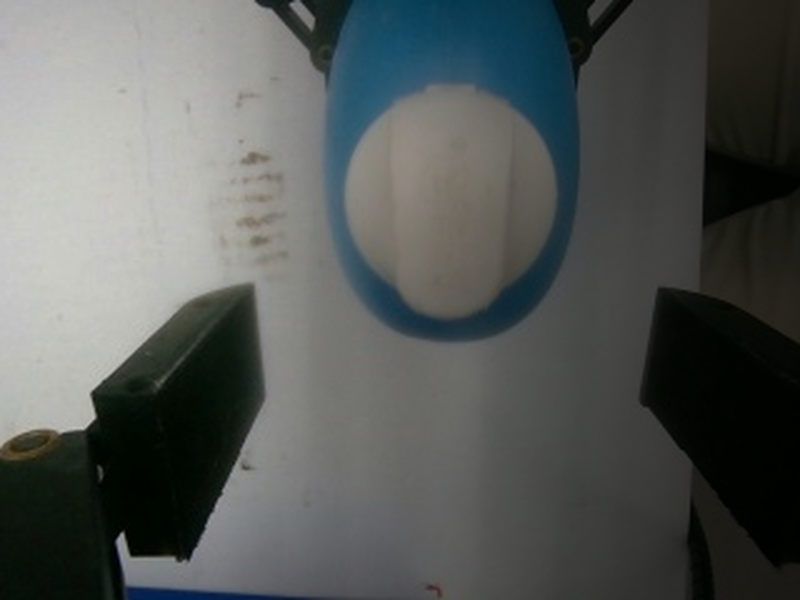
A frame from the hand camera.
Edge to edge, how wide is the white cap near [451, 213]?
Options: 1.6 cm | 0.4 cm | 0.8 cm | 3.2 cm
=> 3.2 cm
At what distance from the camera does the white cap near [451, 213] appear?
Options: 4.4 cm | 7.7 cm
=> 7.7 cm
